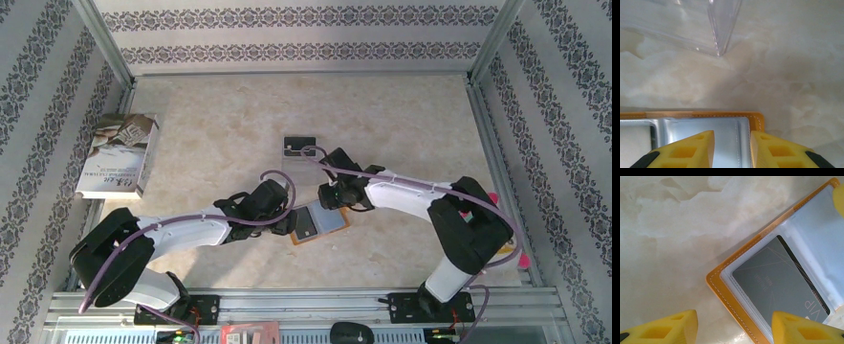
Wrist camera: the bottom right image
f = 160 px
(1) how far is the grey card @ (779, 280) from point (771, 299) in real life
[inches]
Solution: 0.7 inches
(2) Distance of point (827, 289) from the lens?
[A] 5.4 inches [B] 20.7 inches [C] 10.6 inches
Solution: A
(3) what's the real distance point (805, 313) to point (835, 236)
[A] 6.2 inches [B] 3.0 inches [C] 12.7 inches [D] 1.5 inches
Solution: B
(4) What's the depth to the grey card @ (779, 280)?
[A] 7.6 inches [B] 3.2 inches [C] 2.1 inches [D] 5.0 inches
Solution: D
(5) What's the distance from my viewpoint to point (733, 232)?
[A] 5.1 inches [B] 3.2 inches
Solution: A
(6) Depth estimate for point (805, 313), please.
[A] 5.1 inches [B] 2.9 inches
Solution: A
